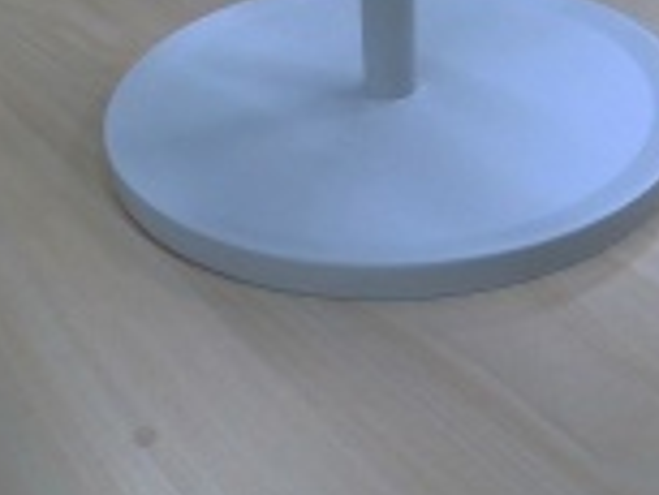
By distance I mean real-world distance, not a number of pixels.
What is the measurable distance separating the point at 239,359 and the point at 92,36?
228 millimetres

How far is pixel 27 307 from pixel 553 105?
0.185 m

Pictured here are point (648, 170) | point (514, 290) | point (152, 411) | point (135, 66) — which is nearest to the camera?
point (152, 411)

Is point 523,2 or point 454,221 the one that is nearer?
point 454,221

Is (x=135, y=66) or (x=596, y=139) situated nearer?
(x=596, y=139)

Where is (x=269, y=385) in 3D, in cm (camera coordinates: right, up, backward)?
(-1.6, -3.6, -24.4)

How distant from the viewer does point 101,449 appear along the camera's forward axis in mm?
230

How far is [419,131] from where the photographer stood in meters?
0.318

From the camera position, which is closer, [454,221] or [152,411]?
[152,411]

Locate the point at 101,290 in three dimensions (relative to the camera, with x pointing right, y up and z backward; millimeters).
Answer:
(-69, -13, -281)

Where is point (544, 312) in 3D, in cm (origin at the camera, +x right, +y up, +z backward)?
(5.9, -1.8, -25.9)

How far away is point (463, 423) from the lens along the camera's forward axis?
22.9 cm

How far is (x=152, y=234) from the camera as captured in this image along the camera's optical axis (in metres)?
0.297

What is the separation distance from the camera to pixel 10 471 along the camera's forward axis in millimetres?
226

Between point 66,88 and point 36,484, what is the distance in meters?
0.210

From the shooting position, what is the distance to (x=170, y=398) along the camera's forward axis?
243mm

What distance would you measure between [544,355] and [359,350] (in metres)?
0.049

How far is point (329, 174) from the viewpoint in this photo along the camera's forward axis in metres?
0.302

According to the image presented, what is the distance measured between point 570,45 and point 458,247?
0.132m

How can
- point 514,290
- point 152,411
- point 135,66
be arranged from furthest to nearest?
1. point 135,66
2. point 514,290
3. point 152,411

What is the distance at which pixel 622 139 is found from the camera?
1.001 ft

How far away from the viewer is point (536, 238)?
0.873 feet
